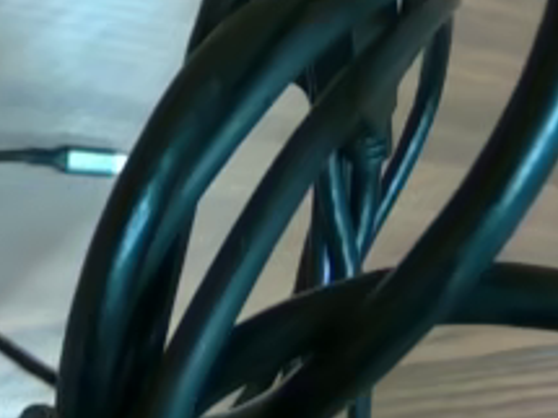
As far as I can tell, point (429, 284) is 9 centimeters from the camera.
Between point (167, 359) and point (452, 167), the object deeper in the scene is point (452, 167).
From the viewpoint of this photo, point (291, 183) is 10 centimeters away.
The depth of point (3, 159) is 33 centimeters.
From the viewpoint of this photo, point (198, 177) is 9 centimeters away.
From the lens, point (512, 35) is about 42 centimeters away.
